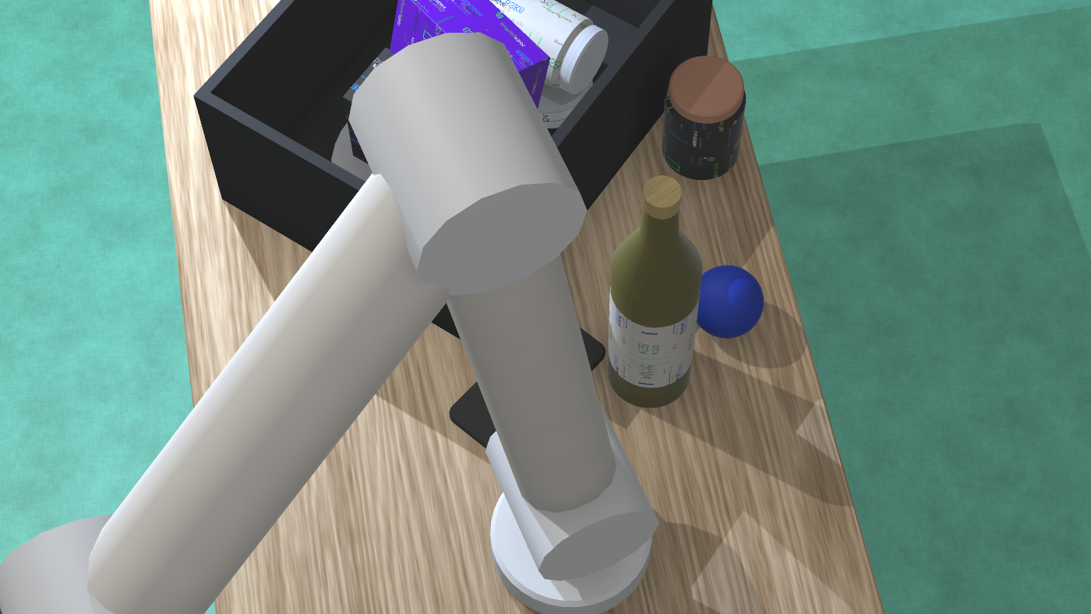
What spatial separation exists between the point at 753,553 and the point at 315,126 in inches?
23.84

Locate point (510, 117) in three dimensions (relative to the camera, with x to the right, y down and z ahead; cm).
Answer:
(-2.0, -10.8, 115.2)

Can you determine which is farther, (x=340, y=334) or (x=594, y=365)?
(x=594, y=365)

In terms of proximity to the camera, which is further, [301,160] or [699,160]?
[699,160]

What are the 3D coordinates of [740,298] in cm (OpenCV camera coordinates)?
(17.4, -0.7, 180.5)

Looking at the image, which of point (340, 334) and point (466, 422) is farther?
point (466, 422)

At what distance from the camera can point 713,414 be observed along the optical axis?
1818mm

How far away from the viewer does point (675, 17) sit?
1863mm

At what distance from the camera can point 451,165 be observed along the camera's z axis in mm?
1132

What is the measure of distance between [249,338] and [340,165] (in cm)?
74.1

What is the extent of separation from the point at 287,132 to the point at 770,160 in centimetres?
103.1

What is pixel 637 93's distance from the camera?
1877mm

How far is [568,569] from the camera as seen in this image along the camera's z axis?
164.0cm

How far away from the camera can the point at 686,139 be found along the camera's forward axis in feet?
6.175

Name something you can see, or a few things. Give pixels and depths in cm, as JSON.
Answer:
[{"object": "ball", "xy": [729, 301], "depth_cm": 180.3}, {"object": "bottle", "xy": [654, 303], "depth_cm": 165.8}]

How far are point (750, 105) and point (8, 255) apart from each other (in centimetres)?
105.2

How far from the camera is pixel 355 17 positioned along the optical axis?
196.7 centimetres

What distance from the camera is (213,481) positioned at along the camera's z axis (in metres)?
1.190
